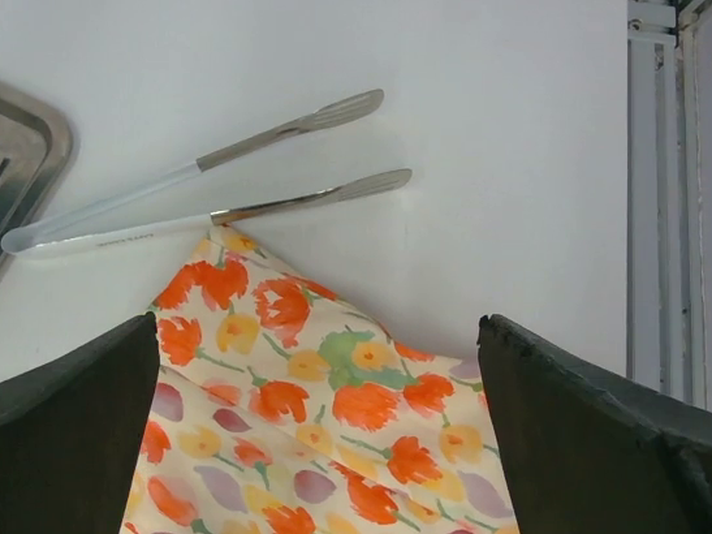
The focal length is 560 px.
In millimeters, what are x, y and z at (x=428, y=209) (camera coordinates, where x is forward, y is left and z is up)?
(431, -54, 44)

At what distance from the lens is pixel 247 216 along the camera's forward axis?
0.41 m

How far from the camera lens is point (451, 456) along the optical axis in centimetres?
36.6

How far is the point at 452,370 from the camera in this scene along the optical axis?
36.4 cm

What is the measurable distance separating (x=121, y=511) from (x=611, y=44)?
51.0 cm

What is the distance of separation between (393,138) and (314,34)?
4.32 inches

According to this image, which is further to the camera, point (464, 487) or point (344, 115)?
point (344, 115)

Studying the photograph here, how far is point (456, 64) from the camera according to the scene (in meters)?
0.46

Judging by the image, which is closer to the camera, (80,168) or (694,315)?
(80,168)

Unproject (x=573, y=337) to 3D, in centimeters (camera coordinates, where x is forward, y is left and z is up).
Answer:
(42.1, -15.8, -5.2)

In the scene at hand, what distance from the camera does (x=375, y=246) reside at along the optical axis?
420 millimetres

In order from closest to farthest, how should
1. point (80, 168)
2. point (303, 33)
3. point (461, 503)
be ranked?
point (461, 503), point (80, 168), point (303, 33)

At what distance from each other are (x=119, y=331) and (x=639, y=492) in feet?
0.34

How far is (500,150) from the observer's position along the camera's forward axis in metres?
0.45

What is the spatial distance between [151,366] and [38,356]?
11.46 inches

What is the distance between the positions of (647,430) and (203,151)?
1.290ft

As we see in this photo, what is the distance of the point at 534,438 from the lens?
0.371ft

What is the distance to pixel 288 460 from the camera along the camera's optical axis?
0.36 m

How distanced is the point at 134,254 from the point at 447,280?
9.01 inches

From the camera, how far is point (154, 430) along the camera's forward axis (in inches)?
14.18

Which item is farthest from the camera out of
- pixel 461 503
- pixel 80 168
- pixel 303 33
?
pixel 303 33

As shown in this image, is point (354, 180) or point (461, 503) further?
point (354, 180)

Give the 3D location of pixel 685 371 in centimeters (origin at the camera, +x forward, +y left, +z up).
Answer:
(45.4, -25.7, -8.2)
